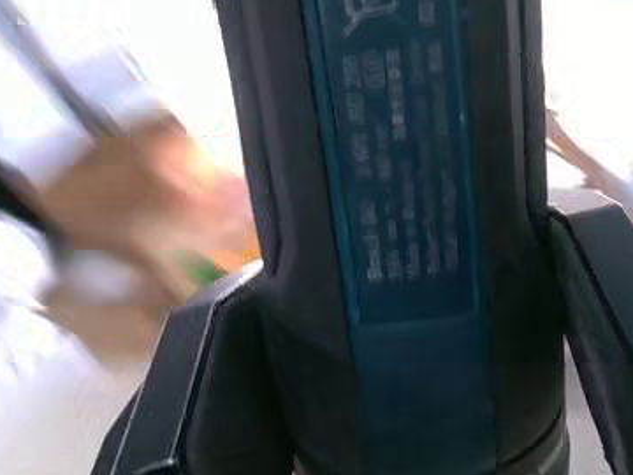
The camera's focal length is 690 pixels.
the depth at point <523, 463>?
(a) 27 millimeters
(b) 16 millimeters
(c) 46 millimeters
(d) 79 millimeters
d
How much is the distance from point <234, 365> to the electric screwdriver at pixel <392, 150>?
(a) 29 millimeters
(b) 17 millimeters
a
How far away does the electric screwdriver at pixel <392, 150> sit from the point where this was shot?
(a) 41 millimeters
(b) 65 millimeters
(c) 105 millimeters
b
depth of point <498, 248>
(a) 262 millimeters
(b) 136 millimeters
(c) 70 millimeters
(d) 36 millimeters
c
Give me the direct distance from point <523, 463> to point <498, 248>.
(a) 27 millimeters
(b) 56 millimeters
a
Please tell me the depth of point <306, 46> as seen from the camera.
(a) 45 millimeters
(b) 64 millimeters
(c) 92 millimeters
b
